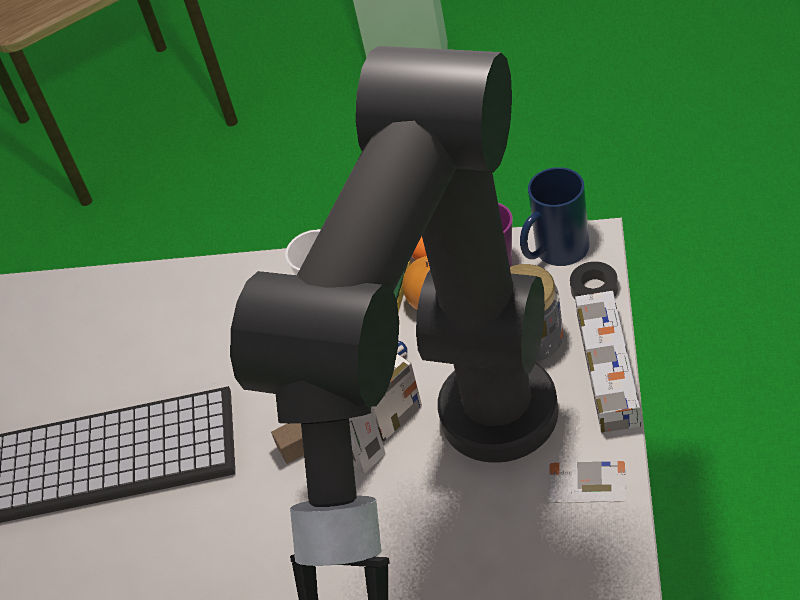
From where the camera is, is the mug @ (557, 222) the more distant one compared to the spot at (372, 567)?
Yes.
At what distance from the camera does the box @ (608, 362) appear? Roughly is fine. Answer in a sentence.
I'd say 1.6 m.
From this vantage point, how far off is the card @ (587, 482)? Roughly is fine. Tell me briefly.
1.5 m from the camera.
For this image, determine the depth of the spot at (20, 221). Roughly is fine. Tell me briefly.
Depth: 3.0 m.
